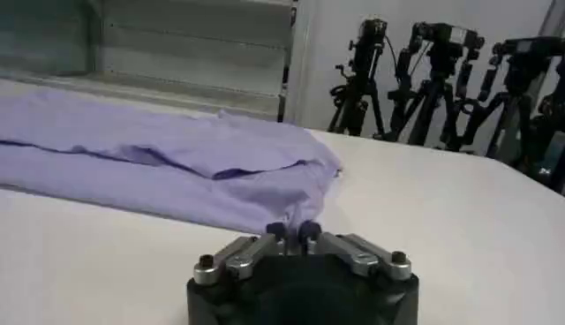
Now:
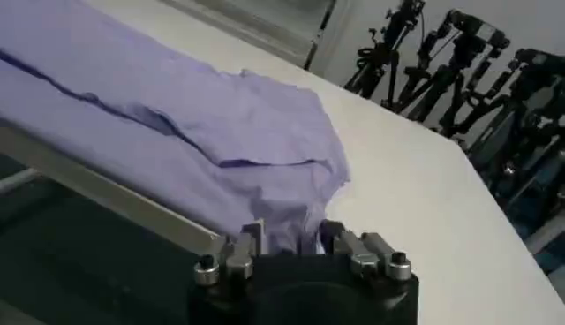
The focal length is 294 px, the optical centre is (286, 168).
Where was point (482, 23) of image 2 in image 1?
[451, 27]
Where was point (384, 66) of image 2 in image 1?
[364, 98]
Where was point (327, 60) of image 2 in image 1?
[301, 109]
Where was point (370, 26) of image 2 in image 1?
[335, 63]
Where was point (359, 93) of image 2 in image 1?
[346, 132]
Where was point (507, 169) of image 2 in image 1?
[541, 169]
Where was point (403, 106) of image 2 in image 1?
[397, 132]
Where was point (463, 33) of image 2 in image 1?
[434, 42]
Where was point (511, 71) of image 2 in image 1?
[495, 67]
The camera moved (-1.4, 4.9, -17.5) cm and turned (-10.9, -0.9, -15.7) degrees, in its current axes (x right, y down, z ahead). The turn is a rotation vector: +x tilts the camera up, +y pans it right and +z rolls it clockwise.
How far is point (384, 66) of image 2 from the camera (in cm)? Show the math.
Same point in image 1: (364, 98)
Lens distortion: small
Without the rotation = (364, 98) rotated by (10.9, 0.9, 15.7) degrees = (399, 62)
Parallax in x = 399 - 384 = 15 px
Pixels from centre = 399 - 286 = 113 px
Depth = (focal length × move right - pixels from centre × move ahead) / parallax = (294 × (-1.4) - 113 × (-17.5)) / 15 = (-411.6 - (-1977.5)) / 15 = 1565.9 / 15 = 104.4 cm
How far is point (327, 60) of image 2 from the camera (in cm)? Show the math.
Same point in image 1: (301, 109)
Lens distortion: small
Without the rotation = (301, 109) rotated by (10.9, 0.9, 15.7) degrees = (331, 56)
Parallax in x = 331 - 327 = 4 px, too small to triangulate
Depth ≈ 149.2 cm
